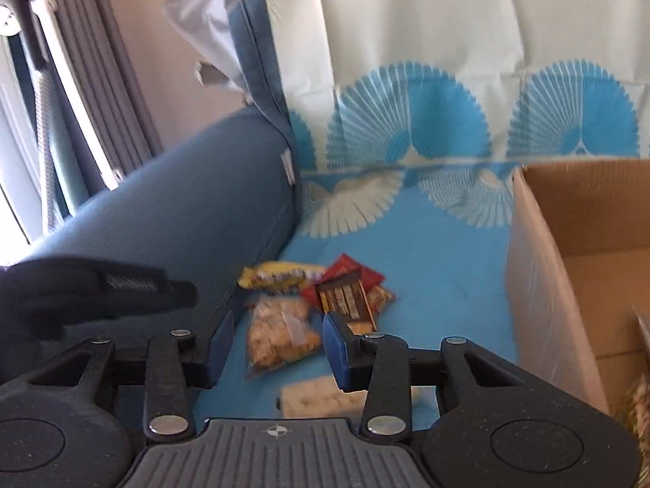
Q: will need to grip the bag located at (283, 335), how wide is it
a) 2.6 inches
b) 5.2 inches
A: a)
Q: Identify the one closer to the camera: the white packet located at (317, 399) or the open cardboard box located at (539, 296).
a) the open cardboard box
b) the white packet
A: a)
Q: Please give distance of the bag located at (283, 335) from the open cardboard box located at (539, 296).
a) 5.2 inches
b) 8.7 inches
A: b)
